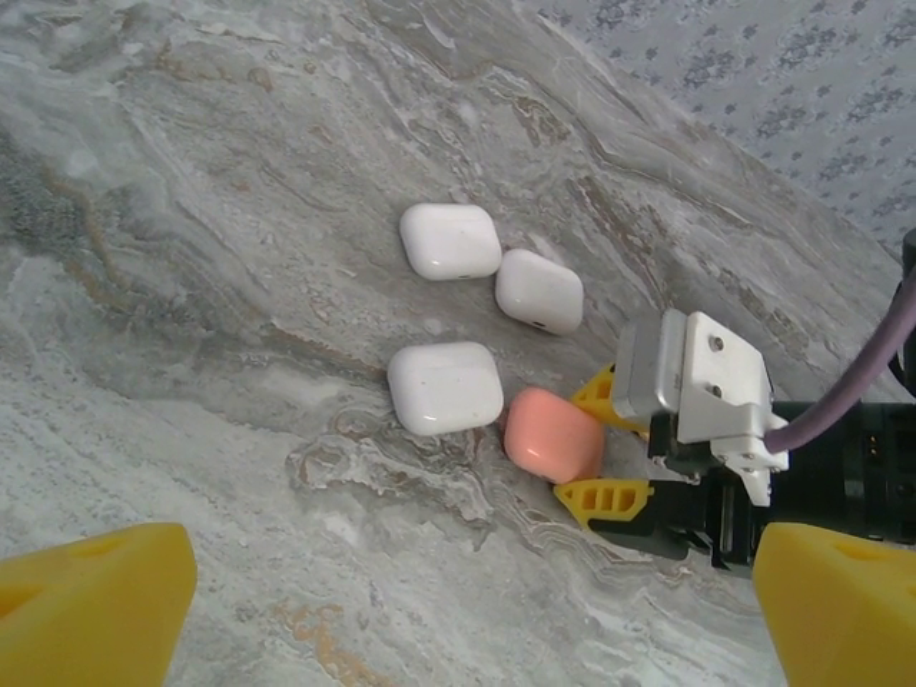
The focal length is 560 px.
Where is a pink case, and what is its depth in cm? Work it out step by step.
Location: (551, 440)
Endpoints: (537, 474), (572, 405)
Apparent span = √((572 − 537)² + (474 − 405)²) = 77 px
True span ≈ 4.3 cm
Distance from the camera = focal length × true span / apparent span = 560 × 4.3 / 77 = 31.3 cm
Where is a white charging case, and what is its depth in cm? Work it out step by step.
Location: (447, 390)
Endpoints: (438, 343), (453, 431)
Apparent span = √((453 − 438)² + (431 − 343)²) = 89 px
True span ≈ 4.4 cm
Distance from the camera = focal length × true span / apparent span = 560 × 4.4 / 89 = 27.7 cm
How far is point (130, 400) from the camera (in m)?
0.219
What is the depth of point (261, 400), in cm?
24.5
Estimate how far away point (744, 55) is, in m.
0.536
